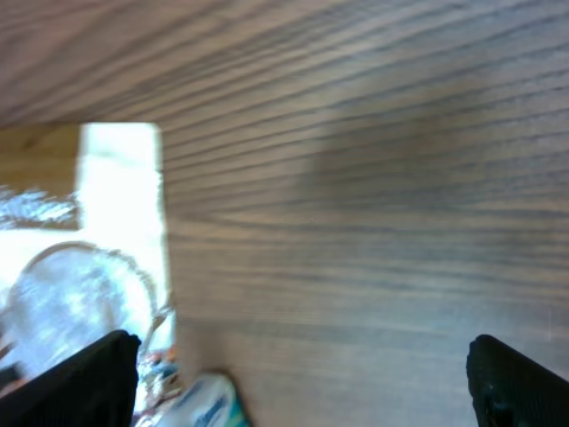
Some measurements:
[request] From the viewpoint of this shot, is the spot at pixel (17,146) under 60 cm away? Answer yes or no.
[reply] yes
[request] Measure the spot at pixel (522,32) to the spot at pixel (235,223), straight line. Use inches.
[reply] approximately 6.6 in
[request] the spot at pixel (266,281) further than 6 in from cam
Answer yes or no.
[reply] yes
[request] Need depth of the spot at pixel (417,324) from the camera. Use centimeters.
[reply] approximately 20.5 cm
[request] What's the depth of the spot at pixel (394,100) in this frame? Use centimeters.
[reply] approximately 17.2 cm
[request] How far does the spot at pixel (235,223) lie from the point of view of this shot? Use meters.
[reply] approximately 0.226 m
